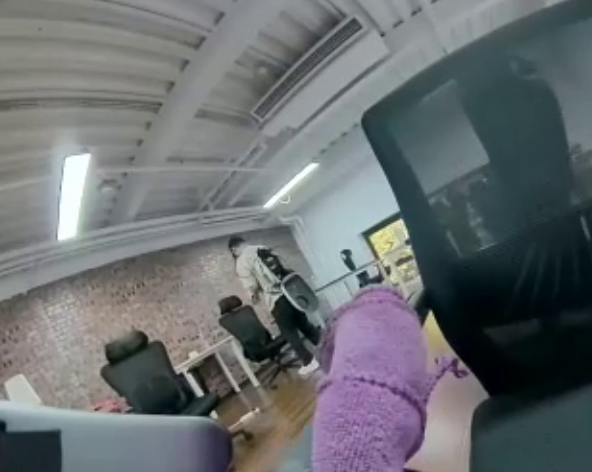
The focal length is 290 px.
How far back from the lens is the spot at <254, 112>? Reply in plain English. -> Measured from the camera, the spot at <254, 112> is 3.26m away.
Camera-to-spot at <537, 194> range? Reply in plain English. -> Measured from the camera, the spot at <537, 194> is 0.30m away.
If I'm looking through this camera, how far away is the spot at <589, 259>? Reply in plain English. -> By my estimate, the spot at <589, 259> is 0.25m from the camera.
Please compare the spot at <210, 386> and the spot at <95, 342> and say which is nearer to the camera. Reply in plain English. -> Between the spot at <210, 386> and the spot at <95, 342>, the one more in the foreground is the spot at <95, 342>.
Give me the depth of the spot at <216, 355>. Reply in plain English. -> The z-distance from the camera to the spot at <216, 355> is 3.88m.
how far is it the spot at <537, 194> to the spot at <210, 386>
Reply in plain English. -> Measured point to point, the spot at <537, 194> and the spot at <210, 386> are 4.25m apart.
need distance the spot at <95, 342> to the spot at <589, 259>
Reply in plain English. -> The segment joining the spot at <95, 342> and the spot at <589, 259> has a length of 4.09m.
